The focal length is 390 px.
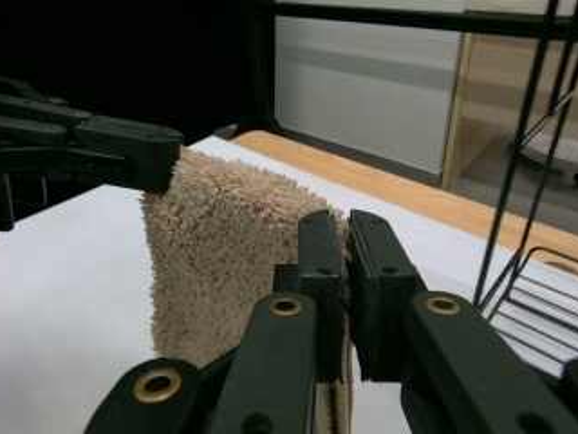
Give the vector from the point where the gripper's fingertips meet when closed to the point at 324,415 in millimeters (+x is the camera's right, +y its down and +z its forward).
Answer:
(-5, 42, -17)

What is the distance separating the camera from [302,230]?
9.9 centimetres

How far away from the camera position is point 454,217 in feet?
1.598

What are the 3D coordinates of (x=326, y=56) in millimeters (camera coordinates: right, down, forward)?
(159, -682, 1665)

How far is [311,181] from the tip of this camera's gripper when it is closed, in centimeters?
43.9

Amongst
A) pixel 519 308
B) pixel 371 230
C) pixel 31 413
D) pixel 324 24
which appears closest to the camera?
pixel 371 230

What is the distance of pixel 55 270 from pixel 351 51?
1438 mm

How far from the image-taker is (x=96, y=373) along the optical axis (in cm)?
32.6

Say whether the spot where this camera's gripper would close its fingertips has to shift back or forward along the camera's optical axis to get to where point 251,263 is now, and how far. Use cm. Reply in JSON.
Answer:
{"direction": "forward", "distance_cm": 4.2}

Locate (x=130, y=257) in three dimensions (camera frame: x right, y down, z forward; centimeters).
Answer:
(-17.6, 4.5, 44.5)

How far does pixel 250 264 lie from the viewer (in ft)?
0.508

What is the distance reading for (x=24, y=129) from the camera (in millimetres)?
149

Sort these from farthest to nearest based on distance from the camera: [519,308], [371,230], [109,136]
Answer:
[519,308] → [109,136] → [371,230]

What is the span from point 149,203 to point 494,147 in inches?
80.31

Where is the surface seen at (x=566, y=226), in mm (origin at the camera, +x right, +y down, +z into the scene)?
(989, 36, 1352)

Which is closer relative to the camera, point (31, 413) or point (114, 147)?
point (114, 147)

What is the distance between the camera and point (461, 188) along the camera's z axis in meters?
1.609

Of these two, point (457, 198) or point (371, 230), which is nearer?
point (371, 230)

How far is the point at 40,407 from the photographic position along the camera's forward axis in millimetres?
305

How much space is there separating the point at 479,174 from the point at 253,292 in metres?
1.764

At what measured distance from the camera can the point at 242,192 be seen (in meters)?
0.154

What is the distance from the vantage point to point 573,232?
4.346 ft

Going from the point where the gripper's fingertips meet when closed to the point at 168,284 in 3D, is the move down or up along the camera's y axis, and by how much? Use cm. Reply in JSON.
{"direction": "down", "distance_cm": 2.5}

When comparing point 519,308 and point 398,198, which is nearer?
point 519,308

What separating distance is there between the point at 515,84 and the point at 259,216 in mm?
1405

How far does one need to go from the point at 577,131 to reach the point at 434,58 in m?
0.518
